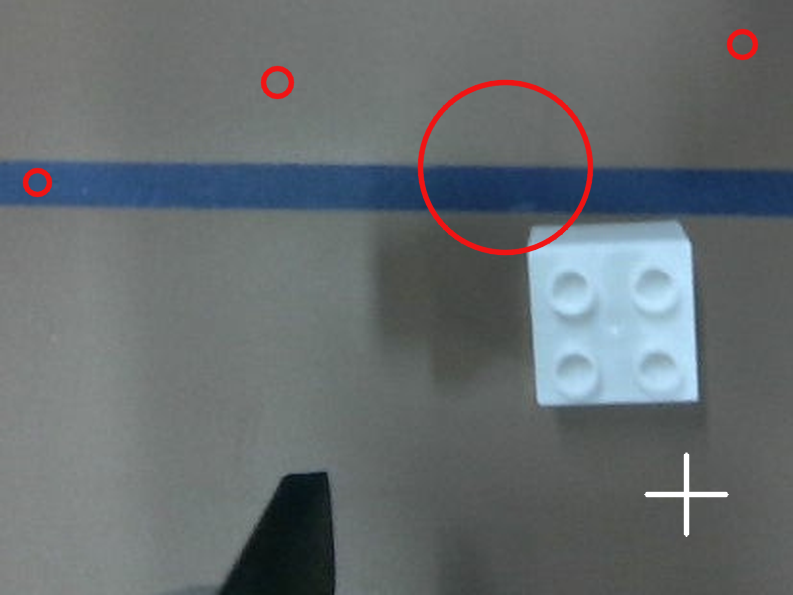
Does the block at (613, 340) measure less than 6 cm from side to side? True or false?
true
